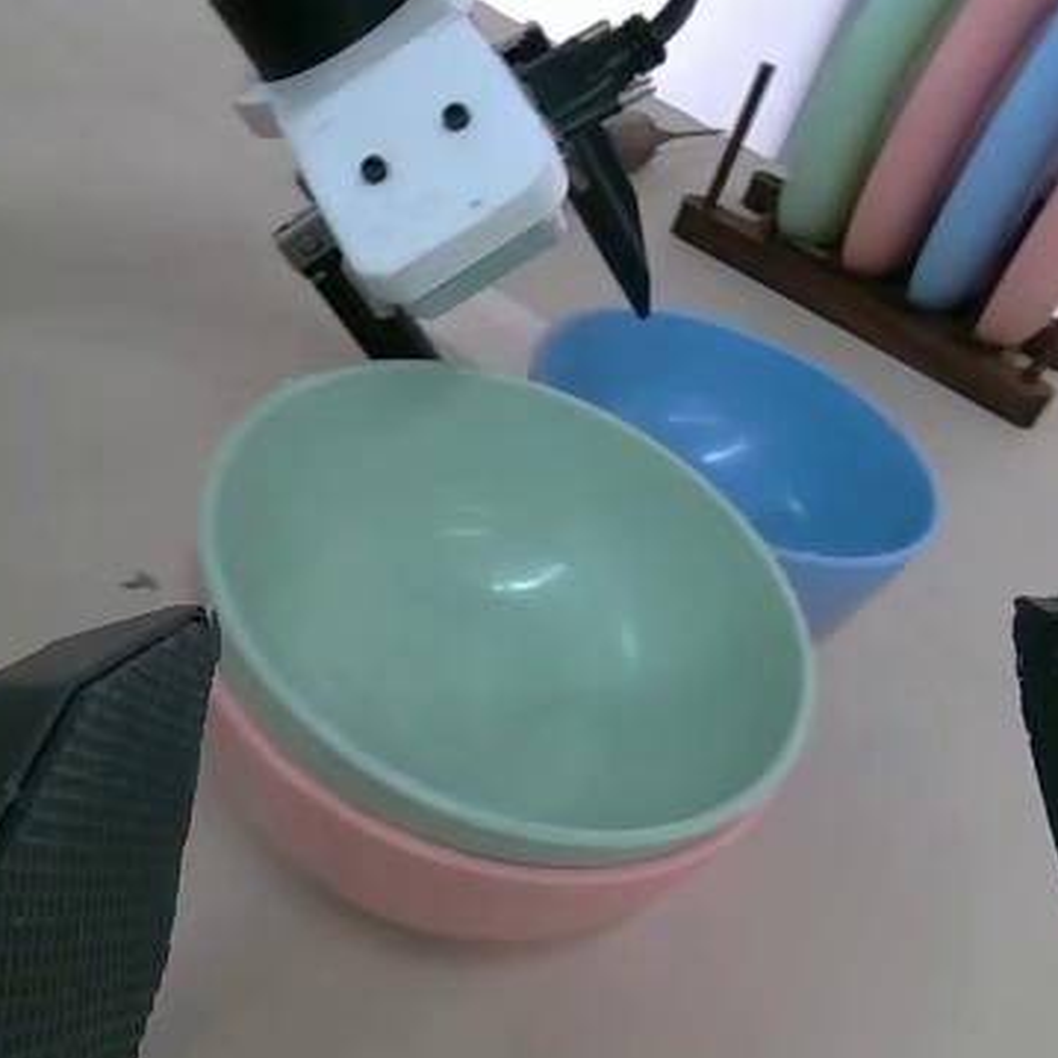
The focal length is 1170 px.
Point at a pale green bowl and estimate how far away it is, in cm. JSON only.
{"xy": [496, 605], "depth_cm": 30.4}
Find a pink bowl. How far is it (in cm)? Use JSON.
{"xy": [467, 876], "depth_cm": 20.6}
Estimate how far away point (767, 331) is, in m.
0.578
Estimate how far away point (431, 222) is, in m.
0.248
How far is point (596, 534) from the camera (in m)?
0.305
